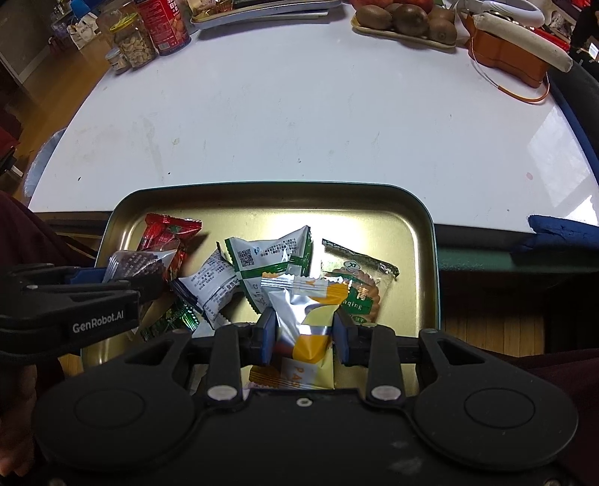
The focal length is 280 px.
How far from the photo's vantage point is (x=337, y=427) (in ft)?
0.153

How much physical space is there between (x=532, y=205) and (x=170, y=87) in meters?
0.547

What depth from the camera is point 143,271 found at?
0.573 feet

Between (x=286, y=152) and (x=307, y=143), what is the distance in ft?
0.085

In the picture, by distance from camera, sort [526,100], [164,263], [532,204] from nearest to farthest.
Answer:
[164,263] → [532,204] → [526,100]

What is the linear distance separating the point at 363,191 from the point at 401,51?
0.312 m

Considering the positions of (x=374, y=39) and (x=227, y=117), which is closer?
(x=227, y=117)

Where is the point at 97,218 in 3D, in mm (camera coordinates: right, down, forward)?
(-288, -37, 305)

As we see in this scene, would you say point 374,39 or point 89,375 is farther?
point 374,39

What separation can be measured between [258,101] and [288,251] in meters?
0.230

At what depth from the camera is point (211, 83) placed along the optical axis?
13.99 inches

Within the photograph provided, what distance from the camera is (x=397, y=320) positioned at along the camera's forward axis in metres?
0.208

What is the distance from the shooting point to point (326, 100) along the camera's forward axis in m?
0.313

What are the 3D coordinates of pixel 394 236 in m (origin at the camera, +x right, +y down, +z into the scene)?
(0.076, -0.007, 0.232)

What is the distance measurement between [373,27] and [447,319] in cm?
55.2

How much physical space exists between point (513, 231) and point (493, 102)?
210 mm

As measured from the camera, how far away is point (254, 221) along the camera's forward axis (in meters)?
0.254

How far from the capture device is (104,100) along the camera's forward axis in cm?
40.2

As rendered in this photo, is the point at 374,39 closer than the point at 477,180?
No

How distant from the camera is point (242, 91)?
0.337 m

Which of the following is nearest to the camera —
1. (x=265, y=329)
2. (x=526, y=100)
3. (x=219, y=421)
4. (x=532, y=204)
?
(x=219, y=421)

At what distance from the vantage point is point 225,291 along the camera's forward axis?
205mm

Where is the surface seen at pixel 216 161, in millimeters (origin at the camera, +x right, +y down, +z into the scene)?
(-102, -94, 295)
